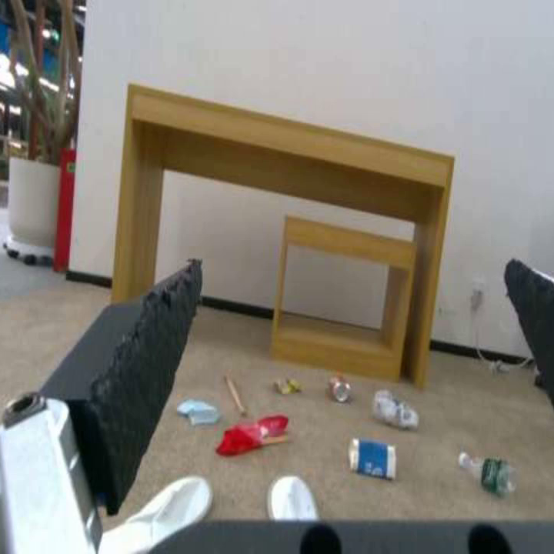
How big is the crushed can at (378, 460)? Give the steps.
Actual size: about 12.4 cm
Edges: (349, 455), (396, 463)
Size in pixels = sqrt((396 - 349)^2 + (463 - 455)^2) = 48 px
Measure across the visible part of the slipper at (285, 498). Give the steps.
Actual size: about 9.7 cm
Edges: (268, 498), (313, 498)
Size in pixels = 313 - 268 = 45 px
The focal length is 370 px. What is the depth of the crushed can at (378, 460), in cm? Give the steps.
Distance = focal length * actual size / size in pixels = 370 * 12.4 / 48 = 95.6 cm
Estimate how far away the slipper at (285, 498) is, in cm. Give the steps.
Distance = focal length * actual size / size in pixels = 370 * 9.7 / 45 = 79.8 cm
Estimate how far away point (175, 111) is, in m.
1.451
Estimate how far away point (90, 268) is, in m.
2.052
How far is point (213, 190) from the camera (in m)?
2.094
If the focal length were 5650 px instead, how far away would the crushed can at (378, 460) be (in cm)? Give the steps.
Distance = focal length * actual size / size in pixels = 5650 * 12.4 / 48 = 1459.6 cm
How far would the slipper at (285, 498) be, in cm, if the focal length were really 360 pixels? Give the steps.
Distance = focal length * actual size / size in pixels = 360 * 9.7 / 45 = 77.6 cm
